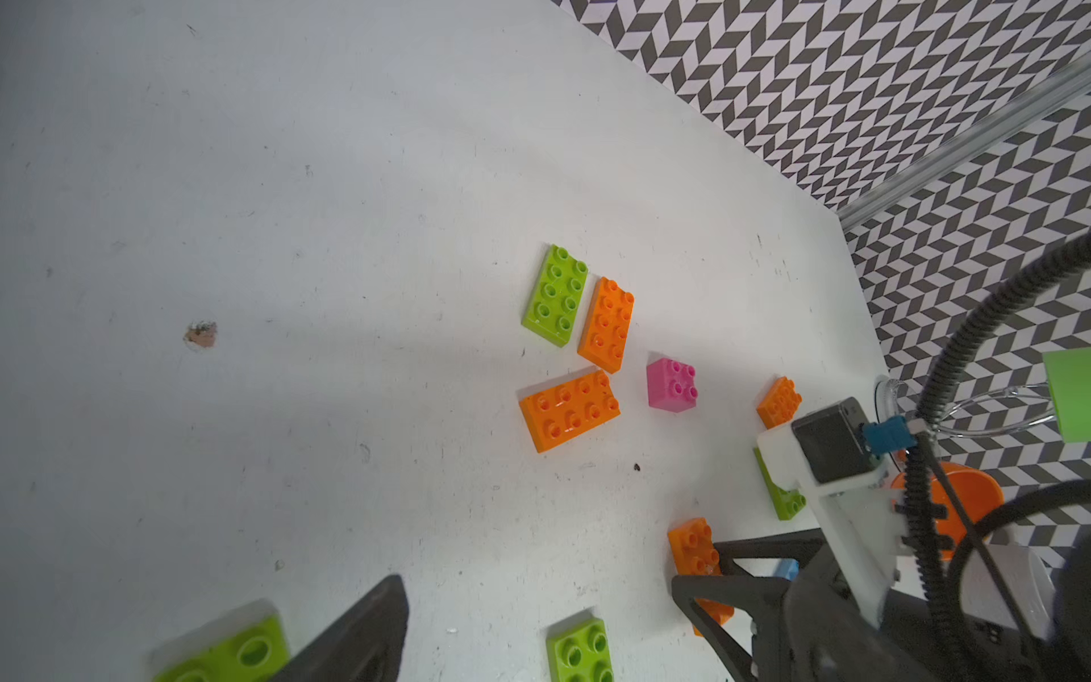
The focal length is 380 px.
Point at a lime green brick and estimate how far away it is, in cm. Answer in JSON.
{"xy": [562, 278], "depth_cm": 26.7}
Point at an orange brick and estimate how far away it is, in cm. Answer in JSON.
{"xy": [611, 308], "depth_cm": 28.4}
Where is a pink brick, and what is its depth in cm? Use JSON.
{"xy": [672, 391], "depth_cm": 27.9}
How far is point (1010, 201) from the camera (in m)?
0.570
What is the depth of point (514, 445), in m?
0.221
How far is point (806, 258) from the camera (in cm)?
54.7
